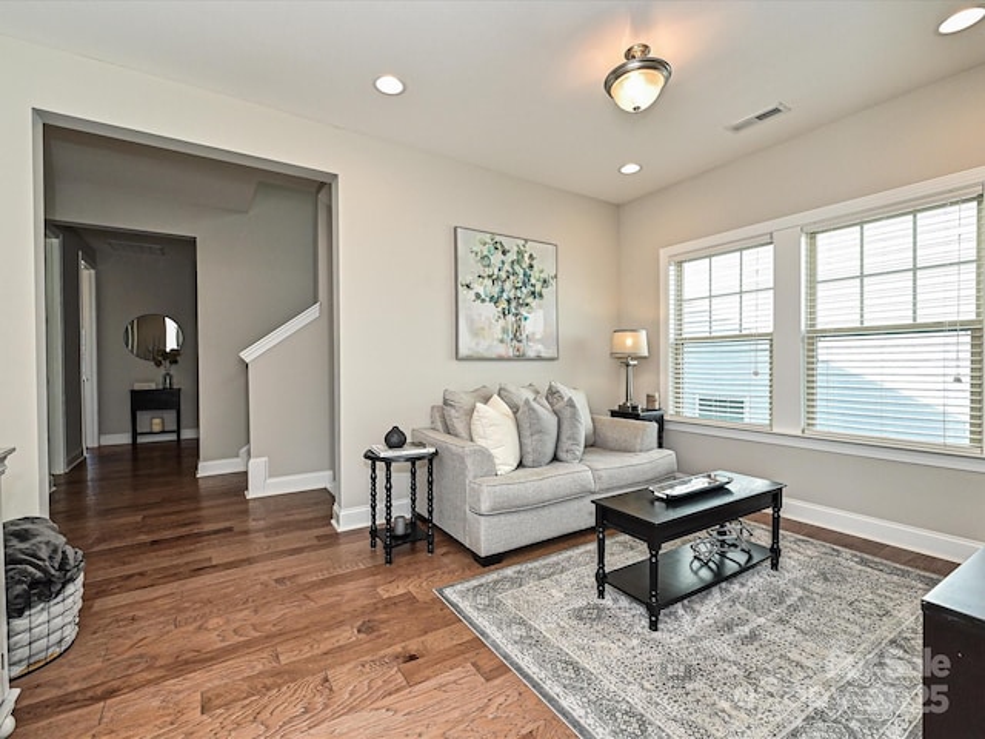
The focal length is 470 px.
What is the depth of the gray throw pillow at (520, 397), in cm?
365.6
